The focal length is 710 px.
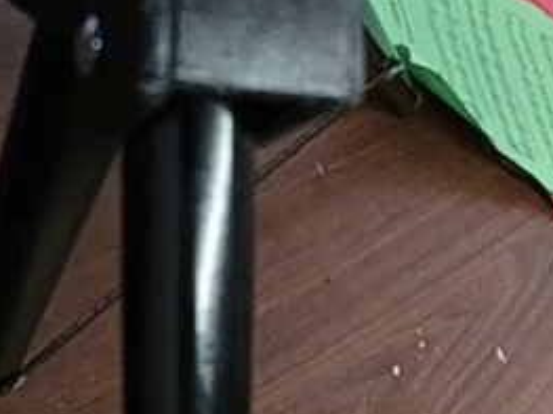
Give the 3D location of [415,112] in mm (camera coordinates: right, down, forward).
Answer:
(80, -54, 401)

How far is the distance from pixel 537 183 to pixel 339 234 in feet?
0.557

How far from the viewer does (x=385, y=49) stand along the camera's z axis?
0.404m

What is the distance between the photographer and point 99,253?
0.842 feet

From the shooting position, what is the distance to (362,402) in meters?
0.274

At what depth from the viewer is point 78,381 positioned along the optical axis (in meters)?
0.225

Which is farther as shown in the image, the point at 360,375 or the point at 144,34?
the point at 360,375

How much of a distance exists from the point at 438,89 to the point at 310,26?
36.2 cm

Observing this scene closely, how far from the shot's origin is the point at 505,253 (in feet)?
1.208

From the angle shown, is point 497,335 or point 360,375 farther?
point 497,335

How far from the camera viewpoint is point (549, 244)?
392 millimetres

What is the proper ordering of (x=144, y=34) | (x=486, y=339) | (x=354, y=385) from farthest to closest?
(x=486, y=339) → (x=354, y=385) → (x=144, y=34)

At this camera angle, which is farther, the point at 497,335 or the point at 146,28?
the point at 497,335

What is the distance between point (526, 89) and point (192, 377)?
470mm

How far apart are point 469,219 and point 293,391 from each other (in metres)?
0.158

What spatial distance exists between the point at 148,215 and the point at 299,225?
249 millimetres

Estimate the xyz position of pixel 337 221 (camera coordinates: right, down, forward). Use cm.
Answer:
(2.8, 0.7, 32.2)

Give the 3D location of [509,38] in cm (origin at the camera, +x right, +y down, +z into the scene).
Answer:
(18.1, -12.6, 51.5)

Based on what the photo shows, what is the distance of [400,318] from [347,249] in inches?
1.53

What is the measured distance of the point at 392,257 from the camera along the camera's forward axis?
1.071ft

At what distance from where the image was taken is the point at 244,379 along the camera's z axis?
0.066m

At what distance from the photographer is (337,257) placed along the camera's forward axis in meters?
0.310

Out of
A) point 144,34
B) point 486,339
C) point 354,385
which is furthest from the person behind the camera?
point 486,339
